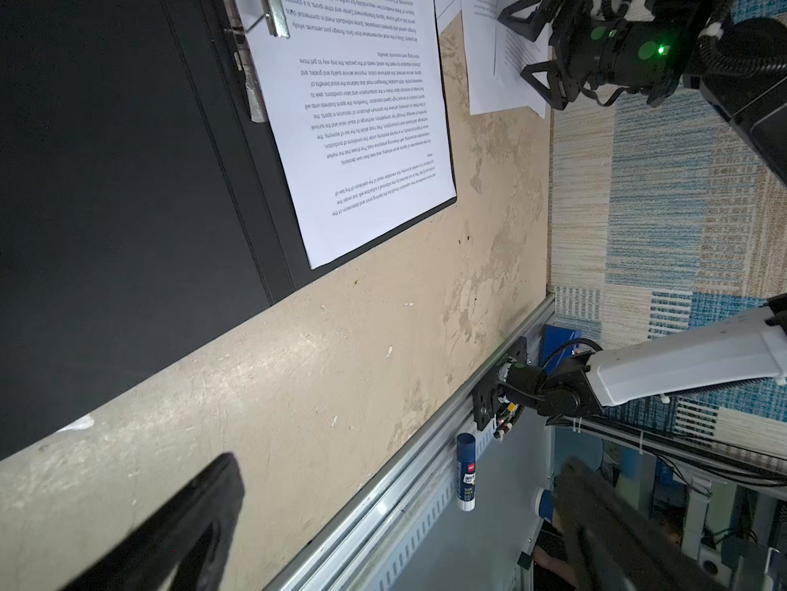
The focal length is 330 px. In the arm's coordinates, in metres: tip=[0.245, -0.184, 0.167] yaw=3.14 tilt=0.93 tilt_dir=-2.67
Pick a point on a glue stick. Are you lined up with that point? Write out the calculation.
Glue stick: pixel (466, 471)
Where the gripper would land if it went straight down: (201, 364)
Error right in the picture ≈ 0.305 m
Error up in the picture ≈ -0.213 m
Picture right, in the arm's axes = (cos(yaw), sin(yaw)) = (cos(3.14), sin(3.14)) = (-1.000, 0.002)
Picture up, in the arm's axes = (-sin(yaw), cos(yaw)) = (-0.002, -1.000)
Move = error right × picture right + error up × picture up = 0.305 × (-1.000, 0.002) + (-0.213) × (-0.002, -1.000) = (-0.305, 0.214) m
Target = tip + move = (0.245, -0.184) + (-0.305, 0.214) = (-0.060, 0.030) m
Length of the move = √((-0.305)² + 0.214²) = 0.373 m
Lined up (within 0.02 m)? 0.373 ≥ 0.02, so no
